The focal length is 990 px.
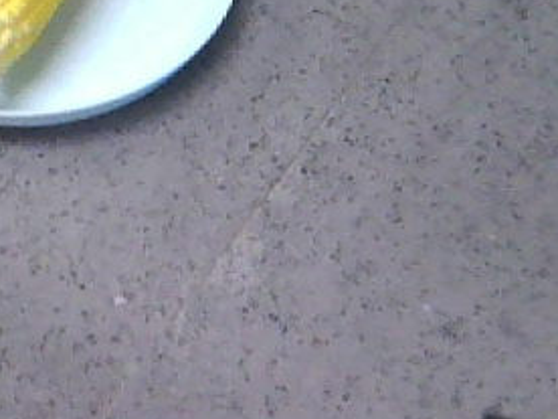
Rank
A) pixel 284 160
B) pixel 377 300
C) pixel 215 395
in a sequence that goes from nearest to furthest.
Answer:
1. pixel 215 395
2. pixel 377 300
3. pixel 284 160

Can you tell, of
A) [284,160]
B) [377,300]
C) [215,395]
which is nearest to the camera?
[215,395]

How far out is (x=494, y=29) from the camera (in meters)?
0.454

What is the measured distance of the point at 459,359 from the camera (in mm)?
367

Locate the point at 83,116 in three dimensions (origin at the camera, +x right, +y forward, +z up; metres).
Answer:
(-0.074, 0.374, 0.036)

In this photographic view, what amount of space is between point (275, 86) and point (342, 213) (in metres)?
0.064

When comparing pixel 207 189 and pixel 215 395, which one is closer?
pixel 215 395

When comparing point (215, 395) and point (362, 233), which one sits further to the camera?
point (362, 233)

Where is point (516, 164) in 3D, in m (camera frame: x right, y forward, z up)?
(0.093, 0.417, 0.017)

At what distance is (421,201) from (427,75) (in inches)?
2.47

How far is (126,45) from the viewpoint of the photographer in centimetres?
40.7

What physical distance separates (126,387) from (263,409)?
0.048 metres

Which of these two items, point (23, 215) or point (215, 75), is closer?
point (23, 215)

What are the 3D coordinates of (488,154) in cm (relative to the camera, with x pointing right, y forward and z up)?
(8.2, 41.7, 2.1)

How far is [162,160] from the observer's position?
386 millimetres

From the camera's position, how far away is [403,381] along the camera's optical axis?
1.173ft

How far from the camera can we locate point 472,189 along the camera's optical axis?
1.335 ft

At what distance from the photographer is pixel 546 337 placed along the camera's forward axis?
0.379 meters

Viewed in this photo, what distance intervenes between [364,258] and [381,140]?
55mm

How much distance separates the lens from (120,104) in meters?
0.379

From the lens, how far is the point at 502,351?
37.2 centimetres

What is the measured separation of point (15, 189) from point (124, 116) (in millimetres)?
55

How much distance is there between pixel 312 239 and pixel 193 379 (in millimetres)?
74
